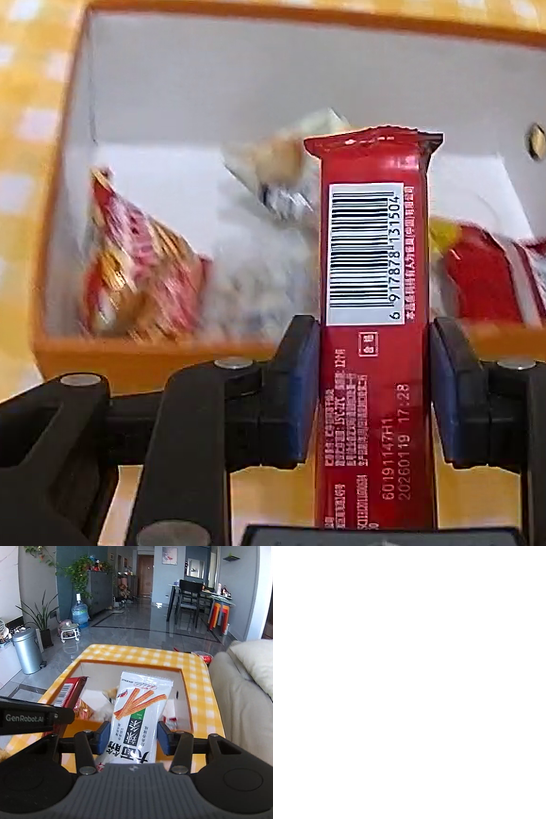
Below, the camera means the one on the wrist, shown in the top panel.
The range from the camera to the surface at (x=505, y=379) is 10.4 centimeters.
The range from the camera to the surface at (x=3, y=169) is 42.4 centimeters.
The range from the camera to the orange box seen at (x=313, y=21) is 38.0 centimeters.
The range from the camera to the red snack bar seen at (x=375, y=256) is 14.9 centimeters.
The range from the camera to the surface at (x=534, y=508) is 6.7 centimeters.
The range from the camera to the surface at (x=103, y=16) is 36.3 centimeters.
